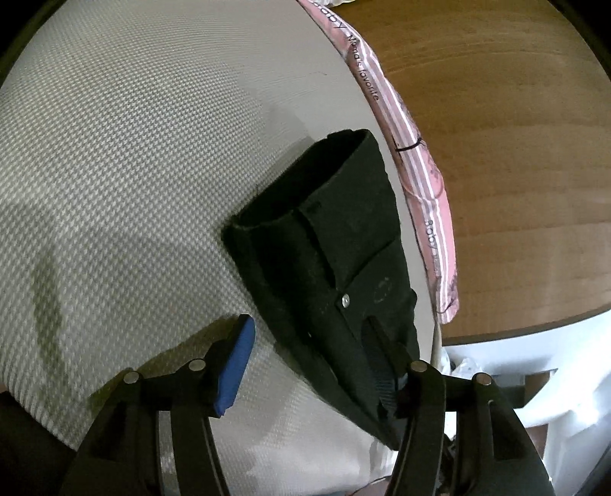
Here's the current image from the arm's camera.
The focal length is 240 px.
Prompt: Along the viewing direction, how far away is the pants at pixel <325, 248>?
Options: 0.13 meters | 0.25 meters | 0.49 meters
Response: 0.13 meters

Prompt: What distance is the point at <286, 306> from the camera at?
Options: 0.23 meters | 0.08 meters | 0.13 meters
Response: 0.13 meters

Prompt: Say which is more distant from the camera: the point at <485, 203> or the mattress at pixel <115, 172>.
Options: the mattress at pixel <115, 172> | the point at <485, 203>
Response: the point at <485, 203>

